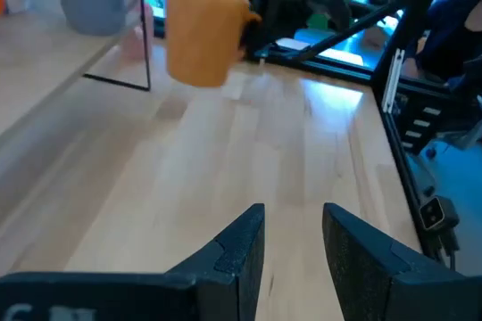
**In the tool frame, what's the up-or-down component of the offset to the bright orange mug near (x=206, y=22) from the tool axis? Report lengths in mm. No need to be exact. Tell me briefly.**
About 90 millimetres up.

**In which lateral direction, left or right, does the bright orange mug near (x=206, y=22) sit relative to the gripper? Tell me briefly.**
Left, that's it.

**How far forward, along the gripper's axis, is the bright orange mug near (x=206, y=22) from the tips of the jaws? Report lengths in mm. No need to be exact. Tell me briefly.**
Looks like 223 millimetres.

